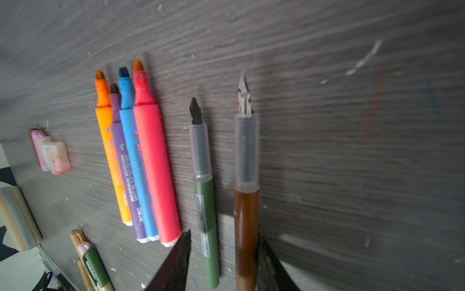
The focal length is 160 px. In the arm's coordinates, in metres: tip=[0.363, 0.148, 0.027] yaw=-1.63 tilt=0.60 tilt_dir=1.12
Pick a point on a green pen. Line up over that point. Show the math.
Green pen: pixel (205, 209)
Going straight down, the gripper lands at: (231, 226)
Offset right in the image: about -0.012 m
Offset up in the image: about 0.013 m
Image right, in the arm's axes = (cos(yaw), sin(yaw)) = (cos(-1.63), sin(-1.63)) = (-0.059, -0.998)
Image up, in the arm's axes = (-sin(yaw), cos(yaw)) = (0.998, -0.059)
Move = offset right * image right + offset up * image up = -0.012 * (-0.059, -0.998) + 0.013 * (0.998, -0.059) = (0.014, 0.011) m
Target = tip + move = (0.363, 0.148) + (0.014, 0.011) = (0.377, 0.159) m
Distance to move = sqrt(0.014^2 + 0.011^2) = 0.018 m
Lined up before moving (within 0.02 m)? 0.018 < 0.02, so yes
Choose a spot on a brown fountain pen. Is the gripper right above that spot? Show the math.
Brown fountain pen: pixel (246, 214)
Going straight down, the gripper lands at: (231, 226)
Offset right in the image: about 0.017 m
Offset up in the image: about 0.024 m
Image right, in the arm's axes = (cos(yaw), sin(yaw)) = (cos(-1.63), sin(-1.63)) = (-0.059, -0.998)
Image up, in the arm's axes = (-sin(yaw), cos(yaw)) = (0.998, -0.059)
Move = offset right * image right + offset up * image up = 0.017 * (-0.059, -0.998) + 0.024 * (0.998, -0.059) = (0.023, -0.018) m
Target = tip + move = (0.363, 0.148) + (0.023, -0.018) = (0.386, 0.130) m
Distance to move = sqrt(0.023^2 + (-0.018)^2) = 0.029 m
Lined up (within 0.02 m)? 0.029 >= 0.02, so no
